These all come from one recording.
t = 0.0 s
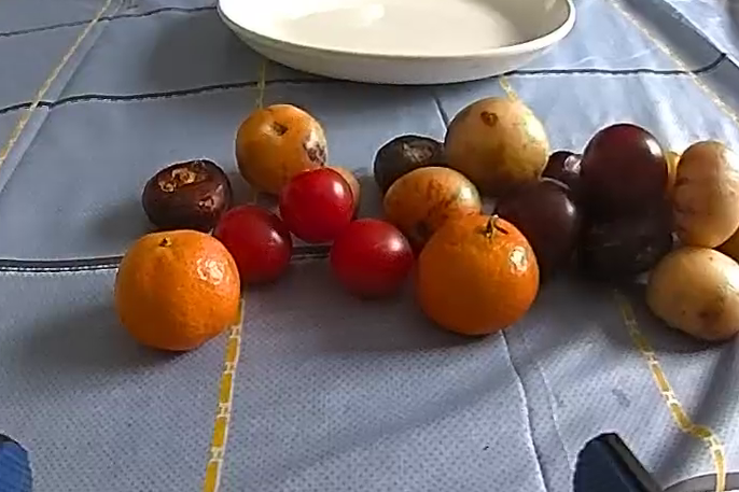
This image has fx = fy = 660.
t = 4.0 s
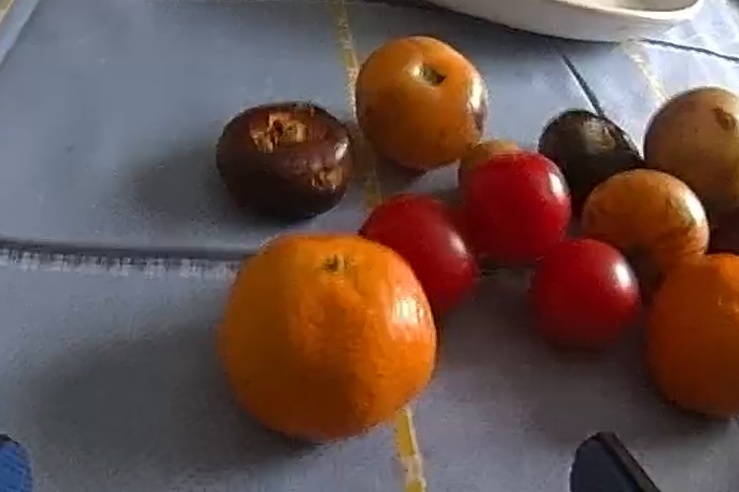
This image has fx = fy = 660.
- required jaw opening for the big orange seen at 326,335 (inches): 1.8
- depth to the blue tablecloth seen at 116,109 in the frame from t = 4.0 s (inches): 8.9
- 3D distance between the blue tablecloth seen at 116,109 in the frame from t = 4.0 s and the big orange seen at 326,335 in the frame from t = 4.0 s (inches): 5.5
